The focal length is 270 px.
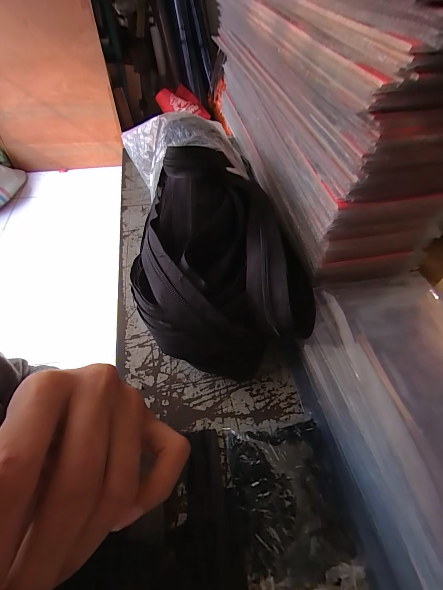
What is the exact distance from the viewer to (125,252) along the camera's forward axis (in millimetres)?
387

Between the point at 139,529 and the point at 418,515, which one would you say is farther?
the point at 139,529

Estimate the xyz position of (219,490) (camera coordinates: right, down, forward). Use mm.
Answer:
(-2, 165, 232)

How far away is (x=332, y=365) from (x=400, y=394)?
0.05m

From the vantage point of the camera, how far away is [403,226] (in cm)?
27.1

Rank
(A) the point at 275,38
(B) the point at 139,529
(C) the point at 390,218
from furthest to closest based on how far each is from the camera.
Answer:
(A) the point at 275,38 > (C) the point at 390,218 > (B) the point at 139,529

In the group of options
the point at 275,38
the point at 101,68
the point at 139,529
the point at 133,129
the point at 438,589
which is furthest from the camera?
the point at 101,68

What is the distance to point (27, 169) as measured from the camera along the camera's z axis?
1863mm

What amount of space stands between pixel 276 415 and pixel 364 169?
227mm

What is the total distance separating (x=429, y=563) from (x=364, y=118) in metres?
0.29

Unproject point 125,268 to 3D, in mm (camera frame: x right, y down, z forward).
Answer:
(-129, -36, 370)

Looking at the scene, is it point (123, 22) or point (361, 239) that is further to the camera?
point (123, 22)

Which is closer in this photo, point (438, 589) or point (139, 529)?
point (438, 589)

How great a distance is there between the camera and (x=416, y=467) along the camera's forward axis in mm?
193

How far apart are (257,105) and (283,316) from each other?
351mm

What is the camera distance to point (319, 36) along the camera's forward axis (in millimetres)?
226

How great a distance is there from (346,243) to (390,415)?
15.8 centimetres

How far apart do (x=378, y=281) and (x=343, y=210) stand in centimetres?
10.3

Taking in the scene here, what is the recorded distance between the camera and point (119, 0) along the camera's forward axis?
60.09 inches

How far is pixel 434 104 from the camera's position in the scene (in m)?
0.19

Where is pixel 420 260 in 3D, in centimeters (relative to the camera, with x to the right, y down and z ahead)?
(21.7, -3.8, 30.0)

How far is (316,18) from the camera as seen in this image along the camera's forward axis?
0.23 m

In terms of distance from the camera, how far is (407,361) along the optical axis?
0.24 m
